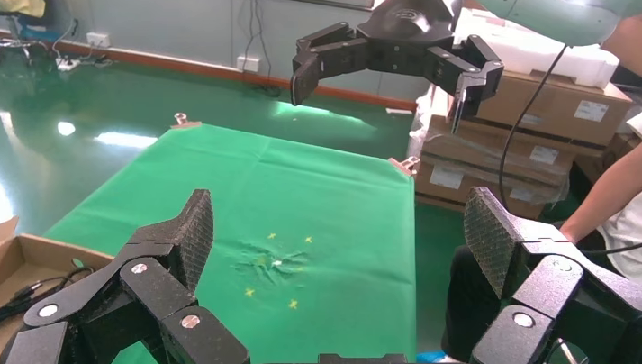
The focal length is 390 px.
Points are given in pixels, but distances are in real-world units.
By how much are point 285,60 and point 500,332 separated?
3089 millimetres

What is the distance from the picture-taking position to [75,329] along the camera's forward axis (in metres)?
0.09

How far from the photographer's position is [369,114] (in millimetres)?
2885

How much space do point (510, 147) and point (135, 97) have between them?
8.030 ft

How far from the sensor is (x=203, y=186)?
2.473ft

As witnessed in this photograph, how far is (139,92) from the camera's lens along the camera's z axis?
112.47 inches

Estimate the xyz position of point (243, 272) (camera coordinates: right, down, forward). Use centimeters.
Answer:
(-11.7, 13.6, 58.9)

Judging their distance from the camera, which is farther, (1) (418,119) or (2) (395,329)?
(1) (418,119)

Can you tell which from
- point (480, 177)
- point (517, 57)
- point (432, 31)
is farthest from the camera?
point (480, 177)

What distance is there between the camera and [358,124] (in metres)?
2.74

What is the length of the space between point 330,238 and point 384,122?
7.368ft

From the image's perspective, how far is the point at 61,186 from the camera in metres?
1.90

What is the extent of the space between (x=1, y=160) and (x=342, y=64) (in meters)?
2.40

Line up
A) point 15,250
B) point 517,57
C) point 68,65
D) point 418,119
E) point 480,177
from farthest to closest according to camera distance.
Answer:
point 68,65 > point 418,119 > point 480,177 > point 517,57 > point 15,250

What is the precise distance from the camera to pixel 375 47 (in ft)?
1.05

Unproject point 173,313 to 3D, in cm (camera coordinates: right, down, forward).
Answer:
(-3.4, 3.0, 8.8)

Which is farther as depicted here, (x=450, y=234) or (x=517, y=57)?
(x=450, y=234)

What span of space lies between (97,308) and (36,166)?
239.3 cm

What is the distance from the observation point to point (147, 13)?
3.02 m

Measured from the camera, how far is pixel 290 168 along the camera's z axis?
83.9cm

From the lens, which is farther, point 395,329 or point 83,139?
point 83,139

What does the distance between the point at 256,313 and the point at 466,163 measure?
1502mm

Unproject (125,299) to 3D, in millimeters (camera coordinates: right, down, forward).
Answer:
(-50, 30, 99)
